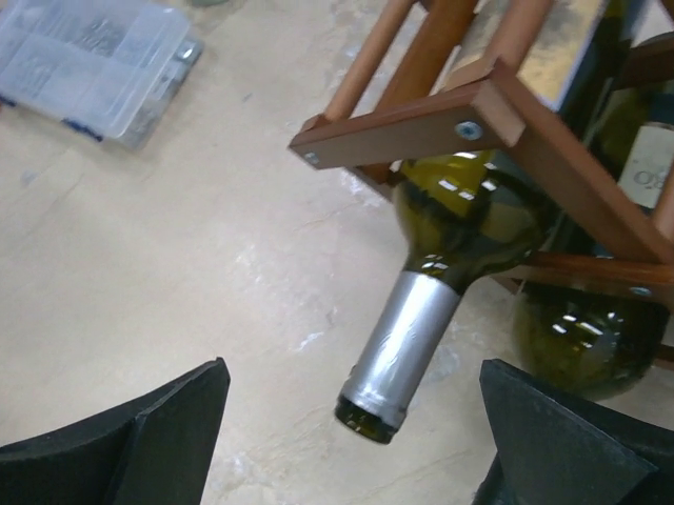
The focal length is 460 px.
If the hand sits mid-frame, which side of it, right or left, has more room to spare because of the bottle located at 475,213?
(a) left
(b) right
a
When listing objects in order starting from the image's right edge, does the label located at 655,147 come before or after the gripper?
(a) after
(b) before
b
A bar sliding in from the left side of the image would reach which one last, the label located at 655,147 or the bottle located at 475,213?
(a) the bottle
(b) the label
b
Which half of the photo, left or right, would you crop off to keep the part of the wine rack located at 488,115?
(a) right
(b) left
b
